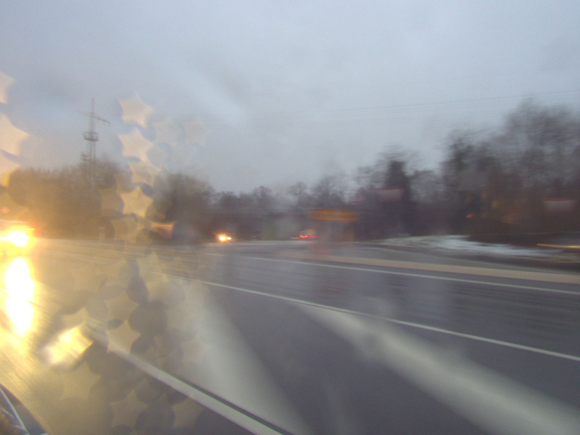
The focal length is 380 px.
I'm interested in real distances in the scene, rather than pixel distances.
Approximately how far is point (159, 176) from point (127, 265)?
181 feet

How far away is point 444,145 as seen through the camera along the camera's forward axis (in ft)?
126

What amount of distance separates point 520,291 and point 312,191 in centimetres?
6526

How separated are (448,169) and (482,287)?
34045 mm

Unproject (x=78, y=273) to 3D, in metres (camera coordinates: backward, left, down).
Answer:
(-12.10, 6.49, 1.68)

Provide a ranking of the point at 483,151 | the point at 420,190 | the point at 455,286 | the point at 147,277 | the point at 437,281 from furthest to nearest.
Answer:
the point at 483,151, the point at 420,190, the point at 147,277, the point at 437,281, the point at 455,286

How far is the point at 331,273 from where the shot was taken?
1103 cm

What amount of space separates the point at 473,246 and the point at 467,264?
2008 cm

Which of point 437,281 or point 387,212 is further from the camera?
point 387,212

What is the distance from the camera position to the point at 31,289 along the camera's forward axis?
30.0 feet

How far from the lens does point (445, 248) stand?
29313 mm

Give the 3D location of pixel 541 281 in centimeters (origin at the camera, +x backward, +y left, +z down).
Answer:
(-851, -583, 145)

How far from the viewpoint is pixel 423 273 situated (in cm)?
1046

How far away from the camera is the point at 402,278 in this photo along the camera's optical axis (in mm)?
10595

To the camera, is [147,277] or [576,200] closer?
[147,277]

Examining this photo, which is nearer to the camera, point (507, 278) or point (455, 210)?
point (507, 278)

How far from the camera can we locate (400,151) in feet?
50.7

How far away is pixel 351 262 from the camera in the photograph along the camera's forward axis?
1226cm

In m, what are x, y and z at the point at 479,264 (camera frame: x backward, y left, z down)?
(-9.56, -4.91, 1.18)

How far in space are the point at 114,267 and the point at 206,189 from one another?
3000 centimetres

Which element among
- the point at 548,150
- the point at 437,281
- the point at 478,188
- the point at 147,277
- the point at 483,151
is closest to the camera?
the point at 437,281

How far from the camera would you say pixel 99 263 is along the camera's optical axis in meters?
15.1

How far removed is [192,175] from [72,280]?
34.0m
